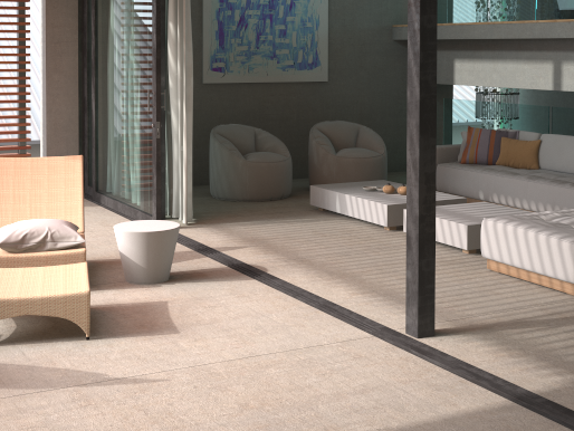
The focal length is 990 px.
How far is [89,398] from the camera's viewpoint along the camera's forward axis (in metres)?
4.92

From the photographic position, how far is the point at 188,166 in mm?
9349

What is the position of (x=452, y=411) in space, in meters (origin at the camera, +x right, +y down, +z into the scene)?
(0.77, 0.90, 4.71)

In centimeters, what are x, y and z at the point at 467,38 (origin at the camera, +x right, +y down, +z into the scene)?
(215, -209, 1153)

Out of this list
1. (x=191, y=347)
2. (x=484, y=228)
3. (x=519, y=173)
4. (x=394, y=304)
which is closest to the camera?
(x=191, y=347)

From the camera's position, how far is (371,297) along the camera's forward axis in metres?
6.69

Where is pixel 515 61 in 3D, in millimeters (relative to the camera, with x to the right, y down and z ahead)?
(2650, -1770, 11253)

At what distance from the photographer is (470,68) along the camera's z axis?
1199 centimetres

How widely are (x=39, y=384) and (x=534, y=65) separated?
7.55m

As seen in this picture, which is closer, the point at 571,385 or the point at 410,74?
the point at 571,385

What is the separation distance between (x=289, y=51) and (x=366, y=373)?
24.8 feet

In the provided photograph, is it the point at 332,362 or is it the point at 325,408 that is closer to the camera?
the point at 325,408

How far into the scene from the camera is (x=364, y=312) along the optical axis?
634cm

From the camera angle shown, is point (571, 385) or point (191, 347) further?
point (191, 347)

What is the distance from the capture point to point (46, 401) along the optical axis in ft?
16.0

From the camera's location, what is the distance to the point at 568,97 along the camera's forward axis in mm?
12859

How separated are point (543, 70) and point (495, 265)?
13.8 ft

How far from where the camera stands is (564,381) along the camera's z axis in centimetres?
505

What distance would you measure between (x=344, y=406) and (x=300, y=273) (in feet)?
8.78

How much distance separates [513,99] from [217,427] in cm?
960

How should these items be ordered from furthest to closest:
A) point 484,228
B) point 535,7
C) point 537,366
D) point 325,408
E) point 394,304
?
point 535,7 > point 484,228 > point 394,304 > point 537,366 > point 325,408

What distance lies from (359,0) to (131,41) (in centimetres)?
412

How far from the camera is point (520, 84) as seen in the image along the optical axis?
1121 centimetres
